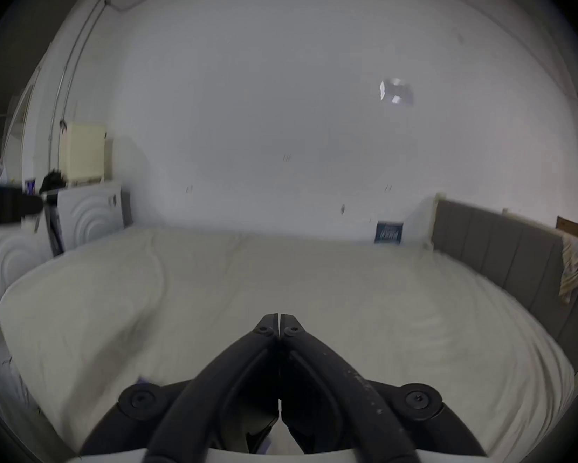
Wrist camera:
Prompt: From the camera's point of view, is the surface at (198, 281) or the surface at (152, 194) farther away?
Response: The surface at (152, 194).

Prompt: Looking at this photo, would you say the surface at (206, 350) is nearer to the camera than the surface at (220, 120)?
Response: Yes.

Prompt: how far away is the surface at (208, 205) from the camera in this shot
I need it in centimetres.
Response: 119.7 centimeters.

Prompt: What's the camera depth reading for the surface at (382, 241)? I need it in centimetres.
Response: 114.4 centimeters.

